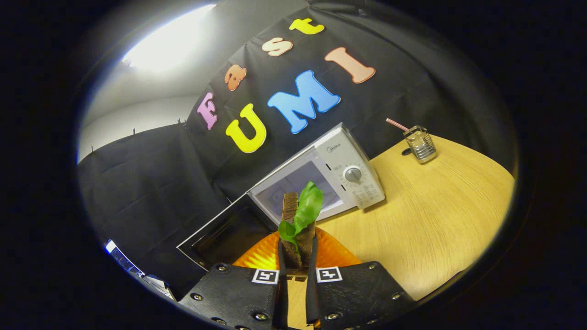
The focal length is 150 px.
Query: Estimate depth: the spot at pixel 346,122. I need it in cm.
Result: 70.9 cm
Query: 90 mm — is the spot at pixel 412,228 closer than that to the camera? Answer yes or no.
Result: No
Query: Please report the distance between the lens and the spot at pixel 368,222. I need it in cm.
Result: 33.7 cm
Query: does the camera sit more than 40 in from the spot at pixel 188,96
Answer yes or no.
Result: Yes
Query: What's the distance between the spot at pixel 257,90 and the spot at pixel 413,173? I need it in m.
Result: 0.980 m
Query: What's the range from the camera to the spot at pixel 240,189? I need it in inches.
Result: 46.3 in
